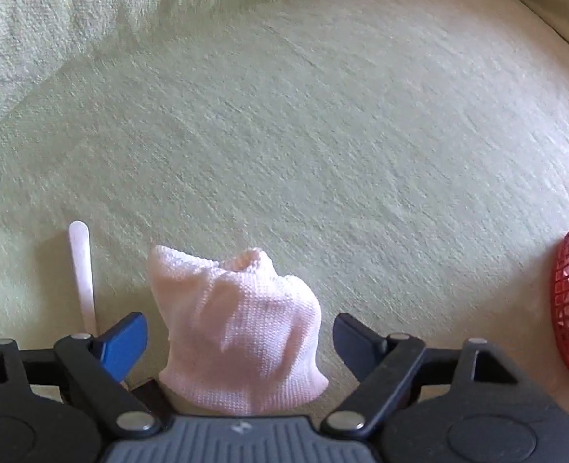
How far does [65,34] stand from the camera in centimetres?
17.8

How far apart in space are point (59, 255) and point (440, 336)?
0.845 feet

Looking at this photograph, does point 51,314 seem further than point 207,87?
No

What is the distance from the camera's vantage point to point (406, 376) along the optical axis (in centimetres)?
8.0

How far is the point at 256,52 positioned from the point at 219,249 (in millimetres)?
179

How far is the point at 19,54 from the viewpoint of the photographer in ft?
0.505

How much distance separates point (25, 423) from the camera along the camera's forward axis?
4.8cm

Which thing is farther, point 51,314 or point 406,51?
point 406,51

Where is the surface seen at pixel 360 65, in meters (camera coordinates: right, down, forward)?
(0.070, -0.146, 0.290)

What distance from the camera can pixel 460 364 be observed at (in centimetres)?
8.2

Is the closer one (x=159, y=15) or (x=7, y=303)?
(x=7, y=303)

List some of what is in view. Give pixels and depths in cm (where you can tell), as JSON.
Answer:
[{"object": "sofa", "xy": [324, 142], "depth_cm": 25.2}, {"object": "pink sock", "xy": [239, 335]}]

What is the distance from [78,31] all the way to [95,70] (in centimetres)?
7.7

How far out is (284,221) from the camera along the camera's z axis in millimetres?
227

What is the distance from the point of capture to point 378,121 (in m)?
0.267

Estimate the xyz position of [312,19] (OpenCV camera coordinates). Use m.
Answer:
(0.033, -0.210, 0.311)

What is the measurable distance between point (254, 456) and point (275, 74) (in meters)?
0.277

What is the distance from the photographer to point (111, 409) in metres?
0.060
